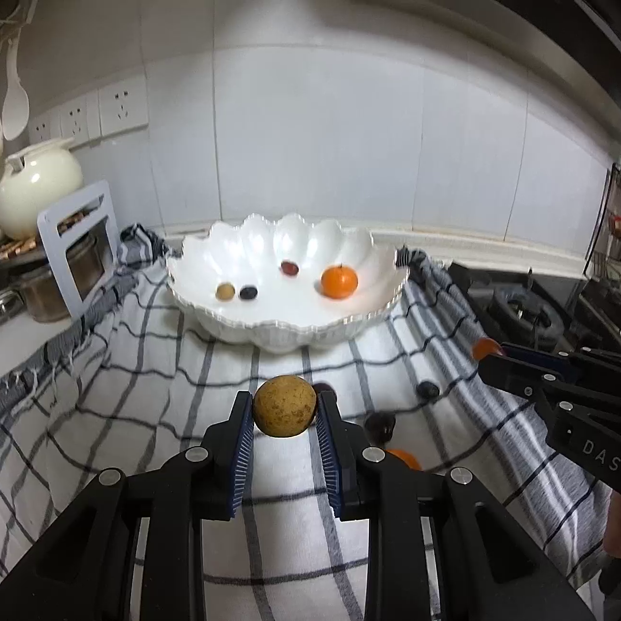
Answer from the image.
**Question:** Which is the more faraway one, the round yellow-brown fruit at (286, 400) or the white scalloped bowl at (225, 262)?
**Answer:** I think the white scalloped bowl.

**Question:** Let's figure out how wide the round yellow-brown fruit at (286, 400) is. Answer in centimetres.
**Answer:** Maybe 2.4 cm.

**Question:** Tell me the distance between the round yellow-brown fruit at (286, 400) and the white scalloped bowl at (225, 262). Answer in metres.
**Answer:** ~0.325 m

